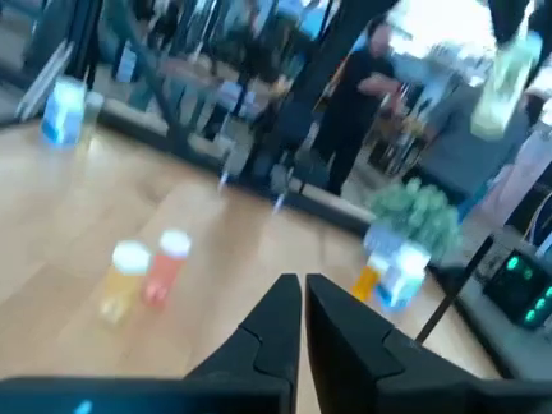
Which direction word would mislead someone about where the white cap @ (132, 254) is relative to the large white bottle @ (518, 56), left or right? Right
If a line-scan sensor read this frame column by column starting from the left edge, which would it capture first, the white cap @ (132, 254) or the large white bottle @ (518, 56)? The white cap
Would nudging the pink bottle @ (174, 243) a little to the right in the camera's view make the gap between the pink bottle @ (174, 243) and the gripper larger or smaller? Smaller
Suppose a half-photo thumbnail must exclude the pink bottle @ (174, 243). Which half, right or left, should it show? Right
